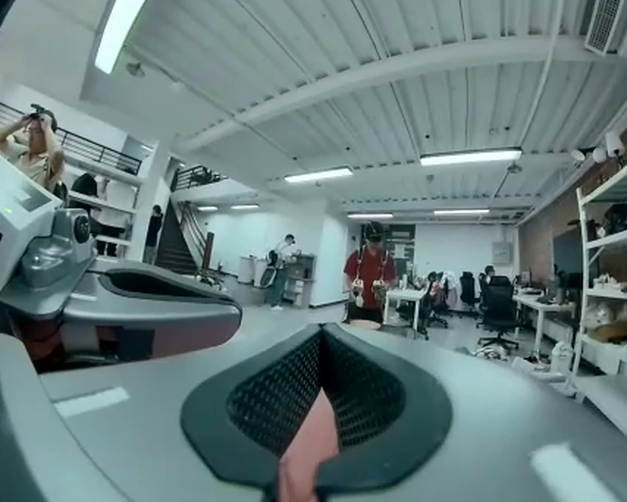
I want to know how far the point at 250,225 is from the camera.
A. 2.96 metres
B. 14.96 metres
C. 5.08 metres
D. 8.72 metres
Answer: C.
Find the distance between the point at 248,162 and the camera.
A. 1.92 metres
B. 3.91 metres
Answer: B.
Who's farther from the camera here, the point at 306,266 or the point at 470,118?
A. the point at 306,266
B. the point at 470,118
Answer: A.
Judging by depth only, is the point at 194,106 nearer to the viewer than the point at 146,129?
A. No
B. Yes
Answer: B.
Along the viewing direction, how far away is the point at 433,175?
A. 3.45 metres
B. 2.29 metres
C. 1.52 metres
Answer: A.
